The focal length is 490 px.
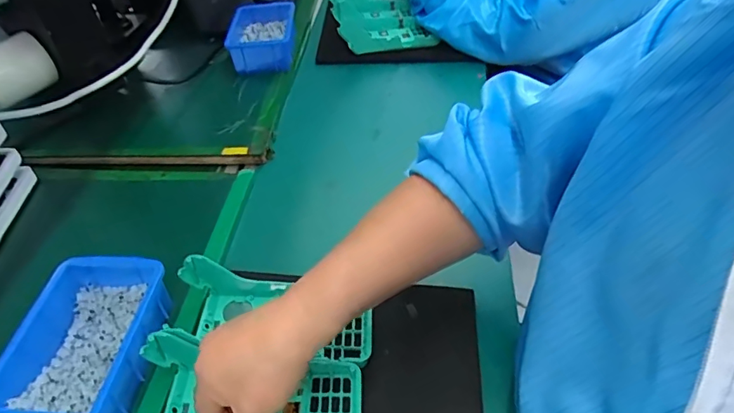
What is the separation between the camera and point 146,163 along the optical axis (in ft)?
2.03

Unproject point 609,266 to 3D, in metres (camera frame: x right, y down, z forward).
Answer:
(0.128, 0.032, 0.268)

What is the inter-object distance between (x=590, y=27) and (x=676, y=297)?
25.96 inches

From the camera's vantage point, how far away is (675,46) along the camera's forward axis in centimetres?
23.4

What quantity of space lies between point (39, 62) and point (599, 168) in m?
0.70

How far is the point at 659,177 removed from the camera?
0.25 m

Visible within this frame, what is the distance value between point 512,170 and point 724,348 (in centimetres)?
19.2

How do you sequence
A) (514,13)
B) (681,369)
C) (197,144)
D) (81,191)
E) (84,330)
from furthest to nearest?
(514,13) > (197,144) > (81,191) > (84,330) > (681,369)

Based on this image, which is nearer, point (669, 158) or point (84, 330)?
point (669, 158)

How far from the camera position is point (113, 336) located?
404 millimetres

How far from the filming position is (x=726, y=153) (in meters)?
0.23

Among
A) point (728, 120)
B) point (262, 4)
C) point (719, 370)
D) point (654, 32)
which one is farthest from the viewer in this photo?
point (262, 4)

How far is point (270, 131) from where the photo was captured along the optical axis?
649 mm

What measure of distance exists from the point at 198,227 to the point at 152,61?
39.1 centimetres

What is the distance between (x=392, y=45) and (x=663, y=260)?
2.111 ft

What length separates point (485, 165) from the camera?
0.35 meters

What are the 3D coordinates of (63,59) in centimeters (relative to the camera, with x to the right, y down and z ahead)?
(-44.1, -21.4, 68.8)

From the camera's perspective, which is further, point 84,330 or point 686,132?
point 84,330

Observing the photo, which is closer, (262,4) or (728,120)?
(728,120)

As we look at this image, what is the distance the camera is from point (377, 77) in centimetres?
78.0

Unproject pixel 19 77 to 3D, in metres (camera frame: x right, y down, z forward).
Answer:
(-0.472, -0.176, 0.637)

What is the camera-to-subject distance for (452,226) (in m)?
0.35

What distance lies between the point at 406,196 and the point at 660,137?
0.16 m
